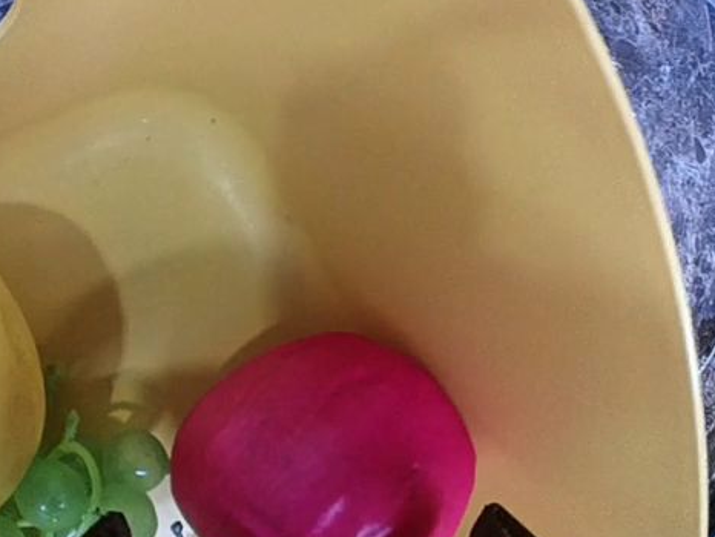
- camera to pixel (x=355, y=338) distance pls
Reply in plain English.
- 128 mm or so.
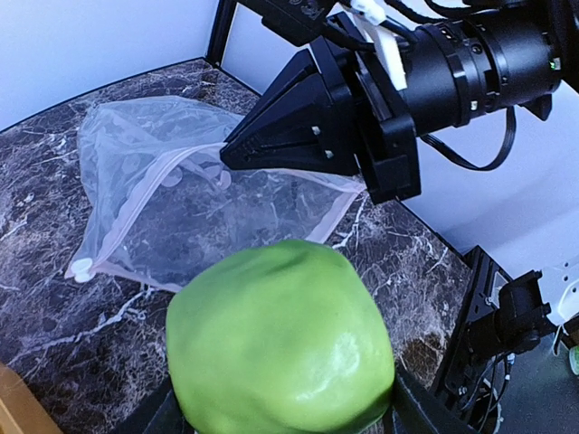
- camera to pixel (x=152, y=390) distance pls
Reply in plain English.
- 81 mm or so.
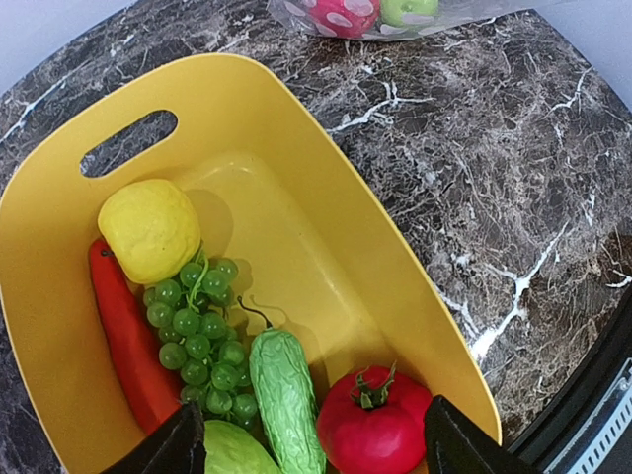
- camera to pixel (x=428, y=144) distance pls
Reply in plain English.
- 303 mm or so.
